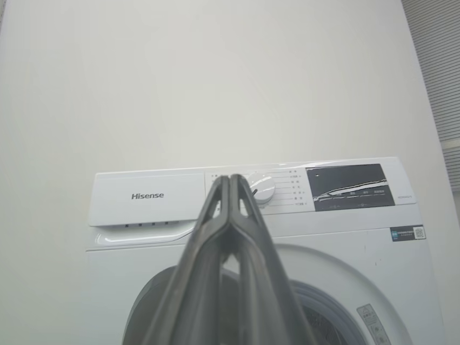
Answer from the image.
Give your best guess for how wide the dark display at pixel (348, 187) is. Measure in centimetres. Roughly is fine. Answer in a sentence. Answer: The span of the dark display at pixel (348, 187) from edge to edge is 8 cm.
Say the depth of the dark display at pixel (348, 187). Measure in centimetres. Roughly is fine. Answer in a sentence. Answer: Seen from the camera, the dark display at pixel (348, 187) lies at a depth of 50 cm.
